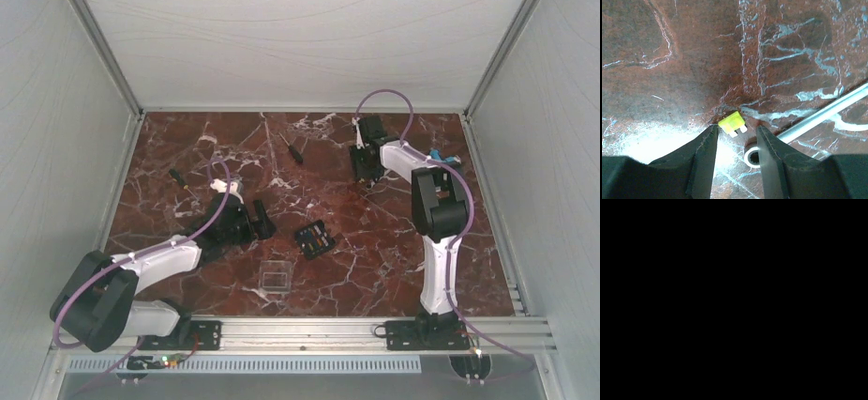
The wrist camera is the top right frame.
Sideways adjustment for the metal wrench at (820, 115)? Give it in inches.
Right: 2.8 inches
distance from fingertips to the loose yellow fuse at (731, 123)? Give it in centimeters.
0.7 centimeters
